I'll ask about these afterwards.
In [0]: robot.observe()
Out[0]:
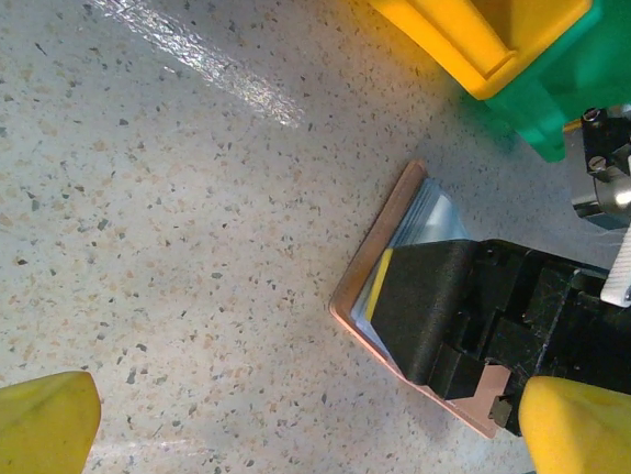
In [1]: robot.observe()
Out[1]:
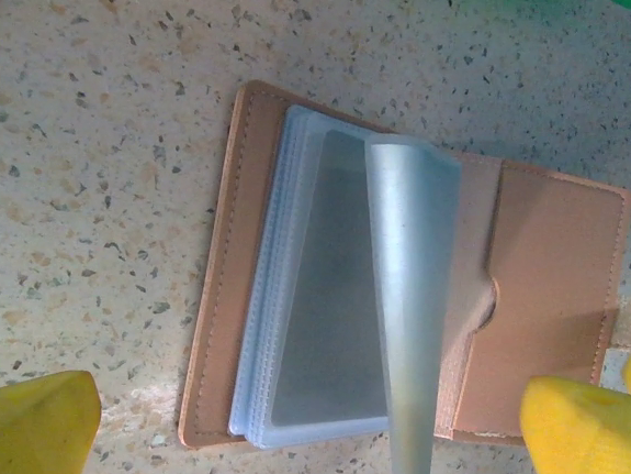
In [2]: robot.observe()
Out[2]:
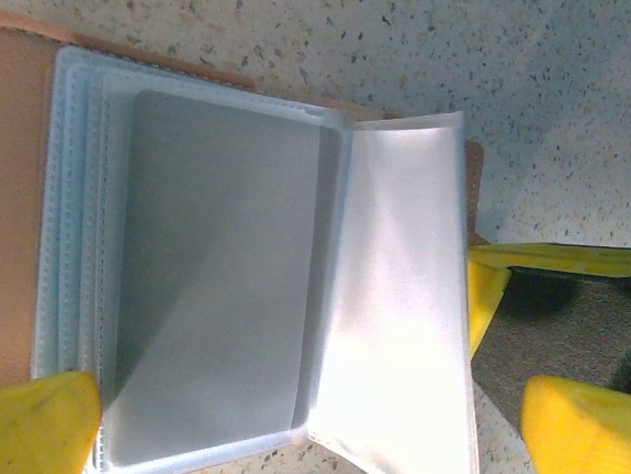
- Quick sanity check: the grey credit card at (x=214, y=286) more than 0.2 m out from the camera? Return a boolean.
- False
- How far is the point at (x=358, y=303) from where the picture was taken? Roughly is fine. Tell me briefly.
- 0.12 m, roughly.
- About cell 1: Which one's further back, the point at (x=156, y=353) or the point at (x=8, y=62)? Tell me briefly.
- the point at (x=156, y=353)
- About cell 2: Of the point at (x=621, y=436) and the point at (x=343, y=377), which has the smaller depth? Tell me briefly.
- The point at (x=621, y=436), by the look of it.
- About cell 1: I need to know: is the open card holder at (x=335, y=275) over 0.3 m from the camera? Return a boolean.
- False
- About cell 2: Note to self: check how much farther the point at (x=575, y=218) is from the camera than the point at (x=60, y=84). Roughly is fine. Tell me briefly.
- Estimated 0.14 m.
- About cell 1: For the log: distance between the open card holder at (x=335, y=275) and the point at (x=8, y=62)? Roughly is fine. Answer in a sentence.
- My estimate is 0.10 m.
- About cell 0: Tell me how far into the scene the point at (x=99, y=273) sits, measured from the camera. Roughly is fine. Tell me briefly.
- Around 0.14 m.
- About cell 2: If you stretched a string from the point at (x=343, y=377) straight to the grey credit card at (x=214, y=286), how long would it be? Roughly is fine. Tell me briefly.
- Estimated: 0.05 m.
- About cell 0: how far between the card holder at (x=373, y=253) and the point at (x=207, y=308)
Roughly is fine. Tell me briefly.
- Approximately 0.10 m.
